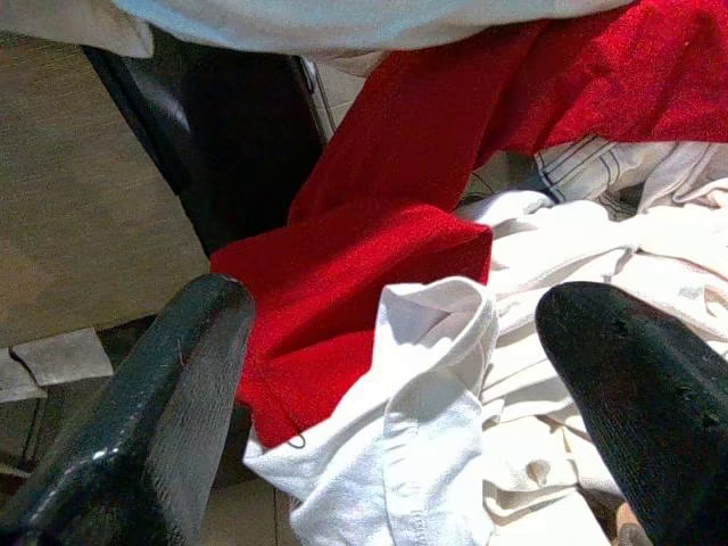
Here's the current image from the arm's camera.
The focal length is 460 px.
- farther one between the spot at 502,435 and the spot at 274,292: the spot at 274,292
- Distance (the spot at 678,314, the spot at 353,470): 15.4 cm
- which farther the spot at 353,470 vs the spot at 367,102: the spot at 367,102
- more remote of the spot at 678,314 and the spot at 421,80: the spot at 421,80
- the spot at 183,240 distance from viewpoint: 38.9 cm
